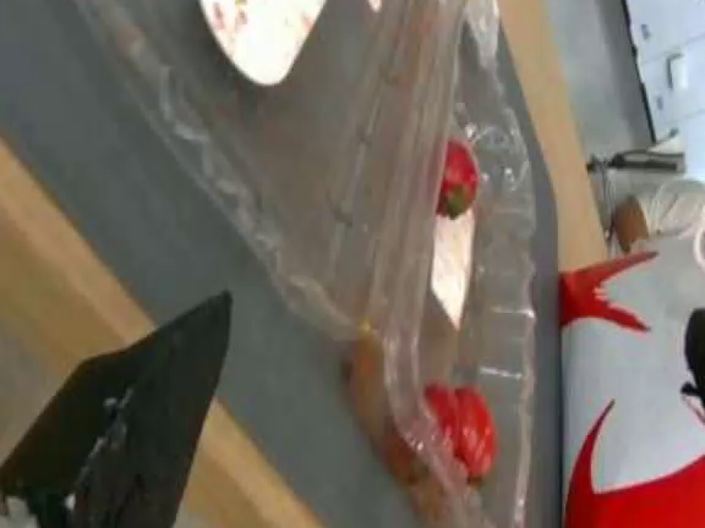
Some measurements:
Of the spot at pixel [278, 160] and the spot at pixel [208, 168], nearest the camera position is the spot at pixel [208, 168].
By my estimate, the spot at pixel [58, 344] is 129 millimetres from the camera.
The extra depth of the spot at pixel [525, 47] over the spot at pixel [353, 471] is 410 millimetres.
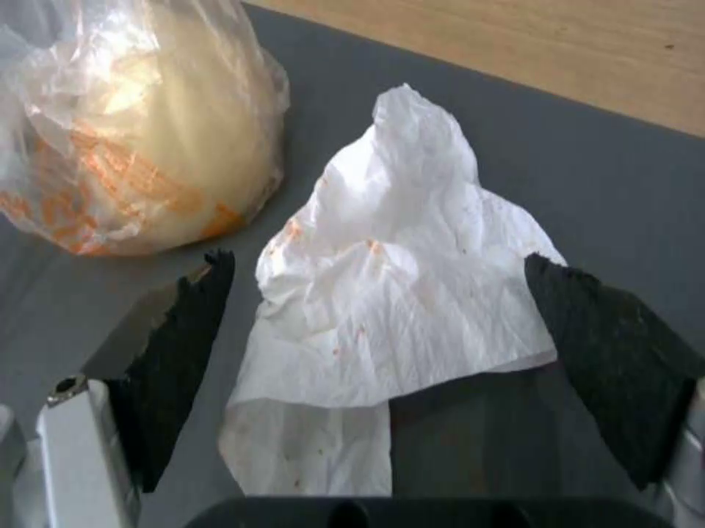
Of the spot at pixel [476, 64] and the spot at pixel [115, 226], nearest the camera position is the spot at pixel [115, 226].
By my estimate, the spot at pixel [500, 160] is 156 millimetres from the camera.
